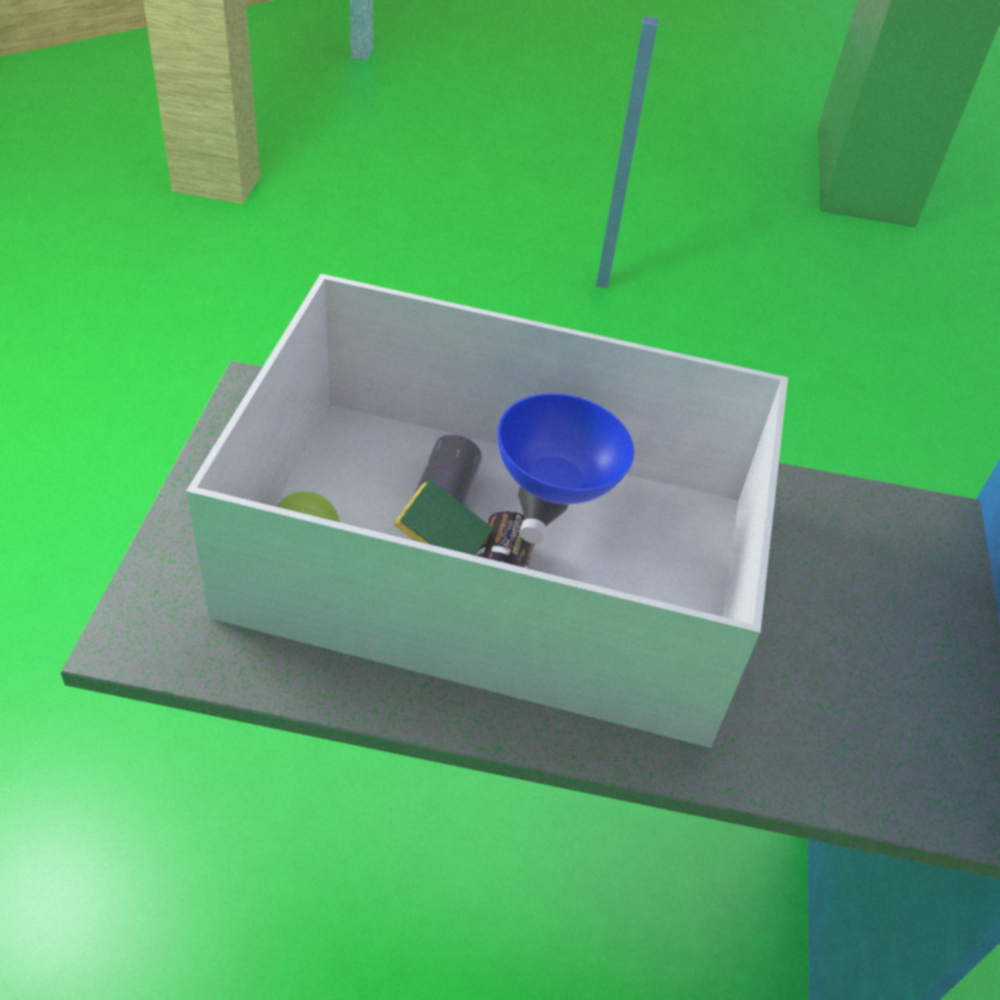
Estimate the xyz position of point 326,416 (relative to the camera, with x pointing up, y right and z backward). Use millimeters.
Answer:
(117, -243, -1565)

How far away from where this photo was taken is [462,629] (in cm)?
121.3

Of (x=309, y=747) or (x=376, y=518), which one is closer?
(x=376, y=518)

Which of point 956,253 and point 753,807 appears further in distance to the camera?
point 956,253

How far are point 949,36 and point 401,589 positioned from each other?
9.208 ft

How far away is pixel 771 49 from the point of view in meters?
4.427

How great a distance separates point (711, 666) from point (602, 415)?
1.177 feet

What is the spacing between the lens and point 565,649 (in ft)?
3.915

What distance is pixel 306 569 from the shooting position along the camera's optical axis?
1205mm

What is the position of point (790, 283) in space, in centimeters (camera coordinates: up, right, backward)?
(64.9, 87.1, -335.4)

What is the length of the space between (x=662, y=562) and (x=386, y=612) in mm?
395

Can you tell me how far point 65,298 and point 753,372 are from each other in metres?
2.259

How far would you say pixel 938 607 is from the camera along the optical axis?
56.10 inches

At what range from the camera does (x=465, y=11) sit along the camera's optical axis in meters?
4.431

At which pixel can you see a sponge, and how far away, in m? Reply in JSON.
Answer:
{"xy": [442, 521], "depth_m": 1.329}

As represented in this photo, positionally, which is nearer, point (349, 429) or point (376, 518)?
point (376, 518)

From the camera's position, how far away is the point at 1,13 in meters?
3.795

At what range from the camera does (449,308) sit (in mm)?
1408
